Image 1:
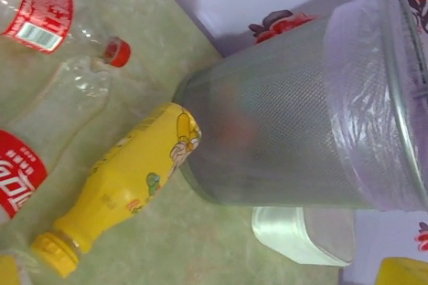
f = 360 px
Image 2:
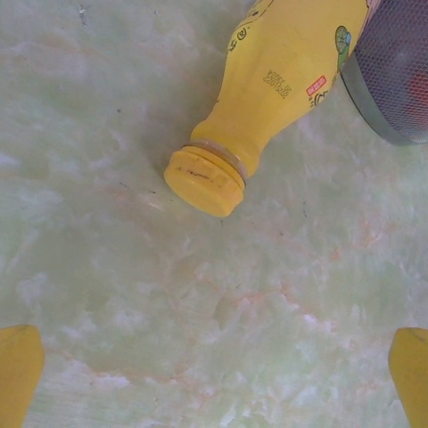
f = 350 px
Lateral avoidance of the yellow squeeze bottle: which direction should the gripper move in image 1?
right

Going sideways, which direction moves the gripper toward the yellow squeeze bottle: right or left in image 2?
right

